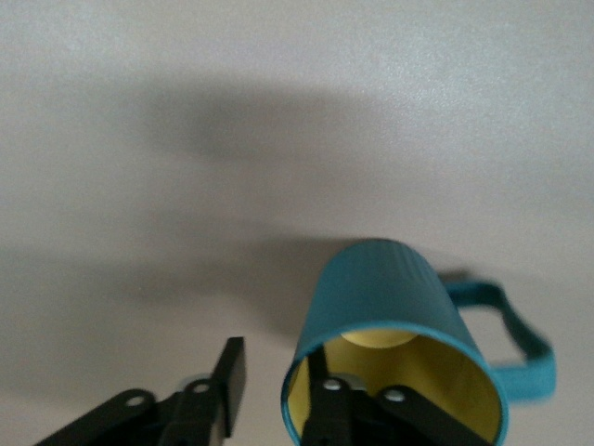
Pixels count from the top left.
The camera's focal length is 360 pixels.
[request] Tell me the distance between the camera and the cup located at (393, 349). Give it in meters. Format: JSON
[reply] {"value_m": 0.222}
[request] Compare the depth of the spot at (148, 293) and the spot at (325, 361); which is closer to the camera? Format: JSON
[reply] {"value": "spot at (325, 361)"}
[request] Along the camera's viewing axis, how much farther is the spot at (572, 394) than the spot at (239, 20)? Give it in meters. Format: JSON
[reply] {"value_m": 0.048}
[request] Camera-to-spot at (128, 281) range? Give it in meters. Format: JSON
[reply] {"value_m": 0.243}
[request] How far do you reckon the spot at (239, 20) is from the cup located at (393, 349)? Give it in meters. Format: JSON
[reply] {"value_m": 0.206}
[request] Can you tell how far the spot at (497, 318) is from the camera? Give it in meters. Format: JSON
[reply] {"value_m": 0.220}
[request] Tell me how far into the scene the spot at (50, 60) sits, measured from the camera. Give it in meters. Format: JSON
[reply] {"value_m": 0.201}
